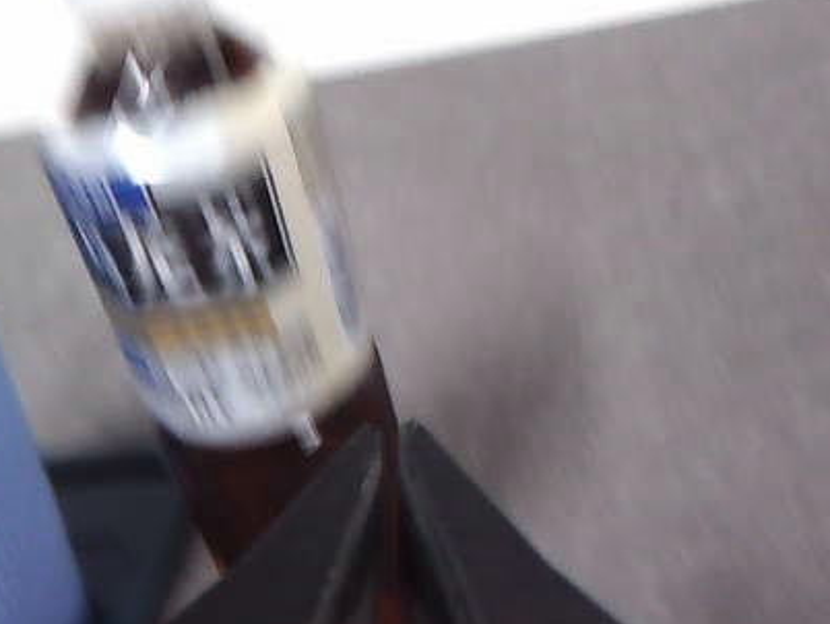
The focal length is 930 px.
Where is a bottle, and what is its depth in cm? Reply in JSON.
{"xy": [190, 182], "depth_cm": 17.7}
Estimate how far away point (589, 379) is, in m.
0.359
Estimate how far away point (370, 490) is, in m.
0.102
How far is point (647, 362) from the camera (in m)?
0.359
